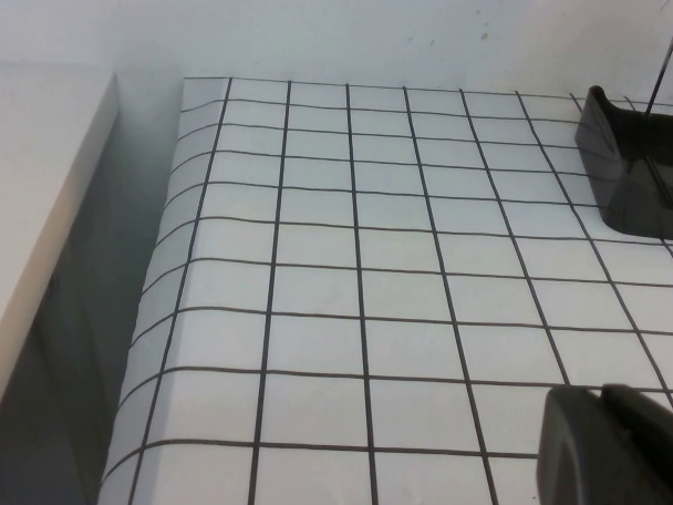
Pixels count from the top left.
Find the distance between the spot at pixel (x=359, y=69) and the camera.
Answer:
approx. 652 millimeters
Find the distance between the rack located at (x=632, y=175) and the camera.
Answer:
approx. 550 millimeters
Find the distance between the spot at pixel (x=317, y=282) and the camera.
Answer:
approx. 442 millimeters
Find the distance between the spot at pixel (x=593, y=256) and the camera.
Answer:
approx. 490 millimeters
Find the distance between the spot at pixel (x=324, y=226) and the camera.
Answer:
approx. 490 millimeters
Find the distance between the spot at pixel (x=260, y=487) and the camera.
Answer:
approx. 326 millimeters
